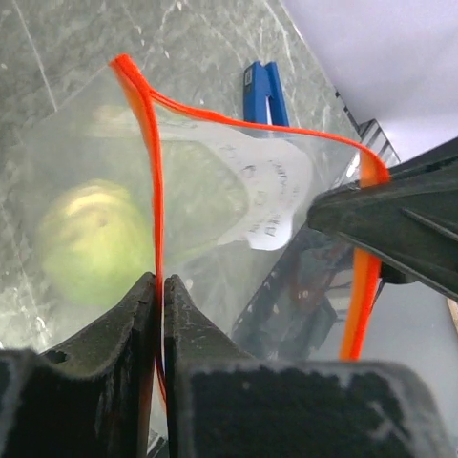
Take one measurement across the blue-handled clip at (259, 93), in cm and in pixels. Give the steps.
Real span ~ 5.0 cm
Opposite edges: (243, 93), (282, 93)
Span in the image = 282 - 243 = 39 px
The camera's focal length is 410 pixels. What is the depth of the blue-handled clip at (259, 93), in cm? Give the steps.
Distance from the camera = focal length * real span / span in the image = 410 * 5.0 / 39 = 52.6 cm
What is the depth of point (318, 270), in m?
0.545
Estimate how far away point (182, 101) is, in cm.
47.6
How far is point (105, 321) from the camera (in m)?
0.097
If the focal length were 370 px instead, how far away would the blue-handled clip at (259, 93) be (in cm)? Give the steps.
Distance from the camera = focal length * real span / span in the image = 370 * 5.0 / 39 = 47.4 cm
